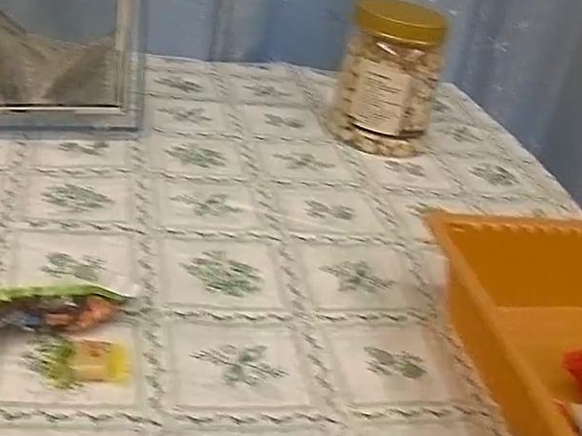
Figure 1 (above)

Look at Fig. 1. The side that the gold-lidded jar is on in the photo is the right.
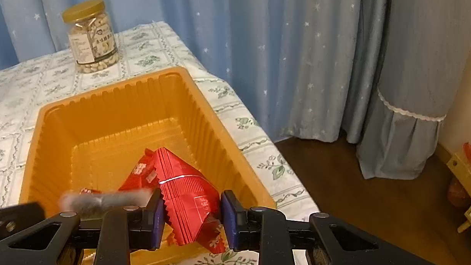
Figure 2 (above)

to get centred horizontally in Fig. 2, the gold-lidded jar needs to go right.
